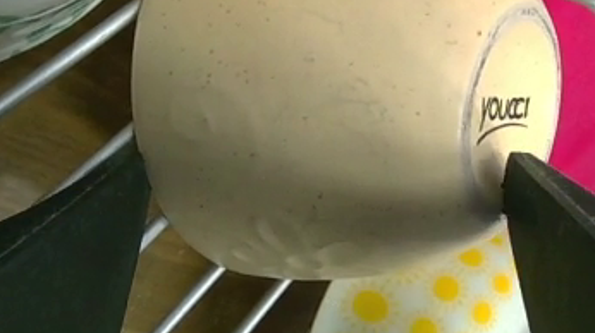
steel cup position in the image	not in view
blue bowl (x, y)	blue bowl not found
